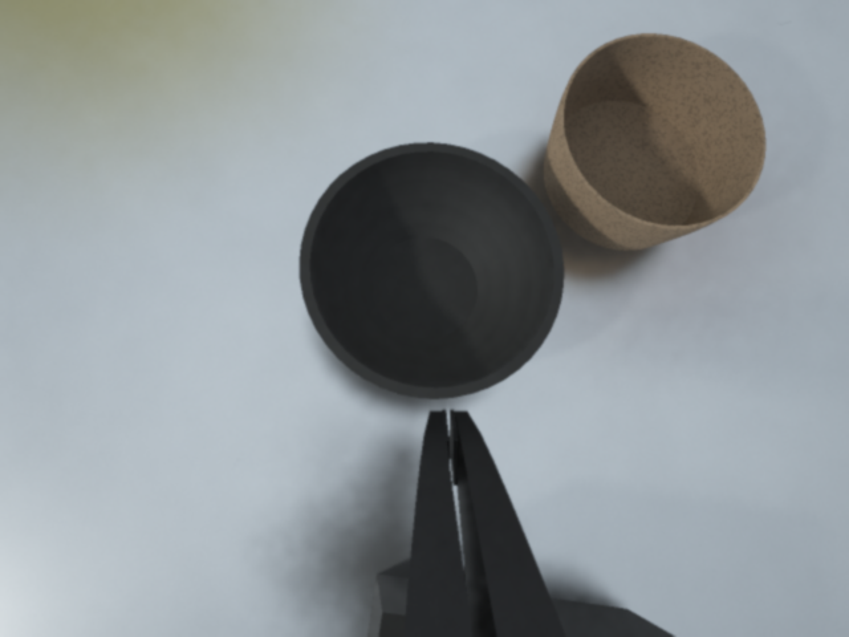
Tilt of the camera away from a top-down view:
13°
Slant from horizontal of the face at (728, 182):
82°
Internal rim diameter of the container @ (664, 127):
7.4 centimetres
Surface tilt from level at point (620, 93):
79°
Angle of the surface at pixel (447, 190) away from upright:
40°
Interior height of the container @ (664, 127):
3.6 centimetres
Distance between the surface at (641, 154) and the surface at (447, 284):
10.0 centimetres
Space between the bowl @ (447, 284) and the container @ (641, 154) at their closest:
1.4 centimetres
